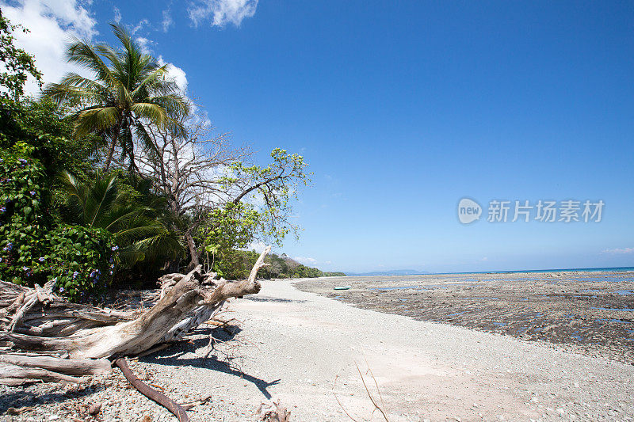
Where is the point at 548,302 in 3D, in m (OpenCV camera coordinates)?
(12.20, 4.81, 15.88)

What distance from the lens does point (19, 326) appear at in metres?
3.62

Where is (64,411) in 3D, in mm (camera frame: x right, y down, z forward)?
(-2298, 1825, 2736)

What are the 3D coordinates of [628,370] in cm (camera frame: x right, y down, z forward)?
(596, 304, 574)

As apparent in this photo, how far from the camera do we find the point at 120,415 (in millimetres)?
2877

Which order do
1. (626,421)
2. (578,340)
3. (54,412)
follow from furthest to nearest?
(578,340) → (626,421) → (54,412)

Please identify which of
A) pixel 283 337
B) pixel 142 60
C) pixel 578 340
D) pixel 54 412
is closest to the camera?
pixel 54 412

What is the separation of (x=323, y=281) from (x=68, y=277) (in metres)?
54.6

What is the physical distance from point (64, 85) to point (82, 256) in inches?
454

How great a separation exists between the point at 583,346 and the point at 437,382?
5.42m

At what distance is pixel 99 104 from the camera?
42.4 ft

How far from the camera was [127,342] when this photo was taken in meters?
3.95

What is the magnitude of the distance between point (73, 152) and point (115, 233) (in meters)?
2.89

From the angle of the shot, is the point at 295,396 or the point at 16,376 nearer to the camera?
the point at 16,376

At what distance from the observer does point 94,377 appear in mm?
3451

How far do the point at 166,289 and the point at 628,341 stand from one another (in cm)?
1117

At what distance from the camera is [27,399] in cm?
280

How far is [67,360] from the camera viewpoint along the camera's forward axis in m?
3.36

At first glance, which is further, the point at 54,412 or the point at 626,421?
the point at 626,421

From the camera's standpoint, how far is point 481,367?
564 centimetres

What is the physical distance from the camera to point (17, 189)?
5.07 meters

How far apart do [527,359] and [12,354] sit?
27.4 ft

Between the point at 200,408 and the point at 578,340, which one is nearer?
the point at 200,408
